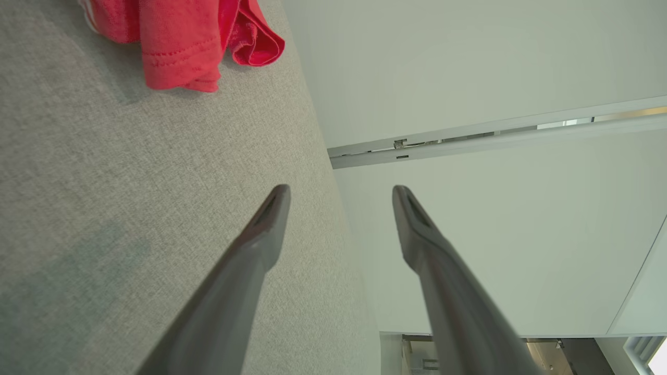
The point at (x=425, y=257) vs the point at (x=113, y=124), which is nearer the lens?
point at (x=425, y=257)
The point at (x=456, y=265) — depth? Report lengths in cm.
7.0
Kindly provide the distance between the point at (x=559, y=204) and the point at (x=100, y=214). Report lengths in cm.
92.2
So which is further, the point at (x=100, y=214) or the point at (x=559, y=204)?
point at (x=559, y=204)
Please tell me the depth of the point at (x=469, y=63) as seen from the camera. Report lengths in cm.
58.4
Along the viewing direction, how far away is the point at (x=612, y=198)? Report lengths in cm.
63.6
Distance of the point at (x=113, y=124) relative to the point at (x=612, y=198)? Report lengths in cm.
99.1
